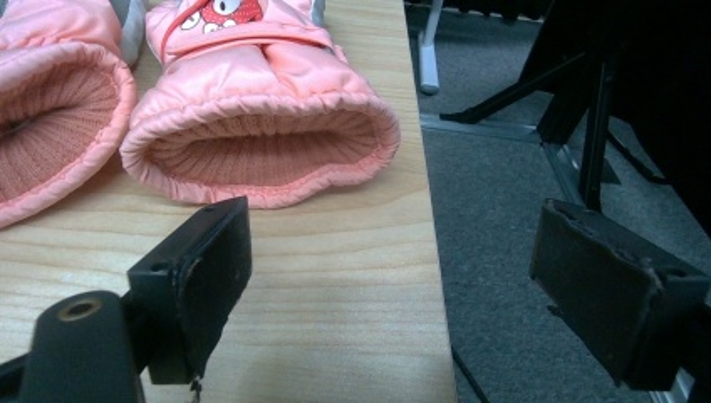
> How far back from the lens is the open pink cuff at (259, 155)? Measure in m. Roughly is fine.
0.15 meters
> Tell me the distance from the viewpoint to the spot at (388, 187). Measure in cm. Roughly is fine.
17 centimeters
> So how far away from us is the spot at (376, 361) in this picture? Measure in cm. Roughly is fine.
12 centimeters
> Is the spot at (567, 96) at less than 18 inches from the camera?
no
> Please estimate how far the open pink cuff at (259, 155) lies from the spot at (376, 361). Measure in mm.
89 millimeters
